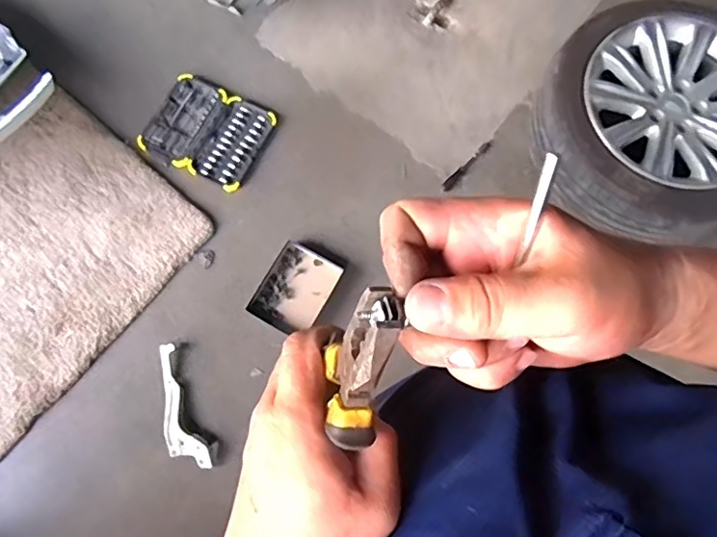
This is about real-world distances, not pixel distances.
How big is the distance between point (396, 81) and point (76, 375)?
1190mm

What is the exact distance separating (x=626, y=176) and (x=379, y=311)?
4.201 feet

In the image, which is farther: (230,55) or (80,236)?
(230,55)

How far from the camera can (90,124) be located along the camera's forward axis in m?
1.555

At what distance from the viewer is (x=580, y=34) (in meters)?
1.429

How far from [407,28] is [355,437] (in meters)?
1.642

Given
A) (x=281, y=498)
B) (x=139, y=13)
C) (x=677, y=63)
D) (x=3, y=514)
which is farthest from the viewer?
(x=139, y=13)

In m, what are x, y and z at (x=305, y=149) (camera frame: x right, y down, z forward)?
(-0.154, -0.339, 1.560)

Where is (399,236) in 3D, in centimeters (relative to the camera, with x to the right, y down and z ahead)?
(1.8, -1.5, 25.1)

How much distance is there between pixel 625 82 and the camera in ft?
4.641

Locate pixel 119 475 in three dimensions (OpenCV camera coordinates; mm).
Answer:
(-583, 507, 1319)

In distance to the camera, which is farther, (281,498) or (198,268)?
(198,268)

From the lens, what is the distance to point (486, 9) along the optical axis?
173.4 centimetres

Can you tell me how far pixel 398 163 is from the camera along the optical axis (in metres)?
1.581

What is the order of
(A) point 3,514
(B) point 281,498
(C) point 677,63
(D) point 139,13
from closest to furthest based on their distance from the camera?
(B) point 281,498 < (A) point 3,514 < (C) point 677,63 < (D) point 139,13

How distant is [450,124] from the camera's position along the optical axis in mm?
1586

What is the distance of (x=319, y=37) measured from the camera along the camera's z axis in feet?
5.431

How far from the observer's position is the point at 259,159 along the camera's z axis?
1551mm

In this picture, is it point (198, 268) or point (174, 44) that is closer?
point (198, 268)

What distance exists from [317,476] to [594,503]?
12.2cm

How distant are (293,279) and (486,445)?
1.200 meters

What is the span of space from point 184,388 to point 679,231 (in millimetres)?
1262

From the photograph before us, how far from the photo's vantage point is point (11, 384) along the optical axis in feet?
4.489
